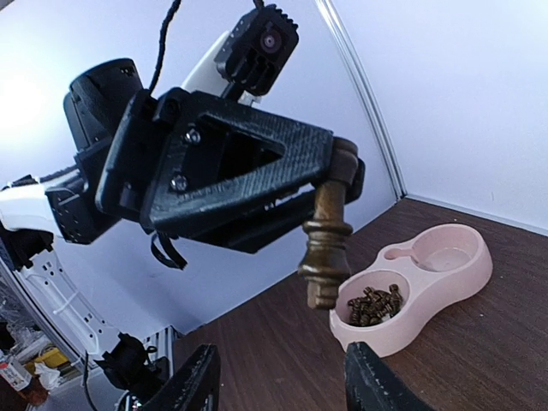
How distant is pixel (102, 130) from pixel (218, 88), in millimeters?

~91 mm

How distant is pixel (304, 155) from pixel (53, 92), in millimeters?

~666 mm

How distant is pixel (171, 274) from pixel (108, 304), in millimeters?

~189 mm

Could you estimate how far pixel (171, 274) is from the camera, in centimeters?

I'd estimate 64 cm.

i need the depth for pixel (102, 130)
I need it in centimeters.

Maybe 17 cm.

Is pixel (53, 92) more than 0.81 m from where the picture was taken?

Nope

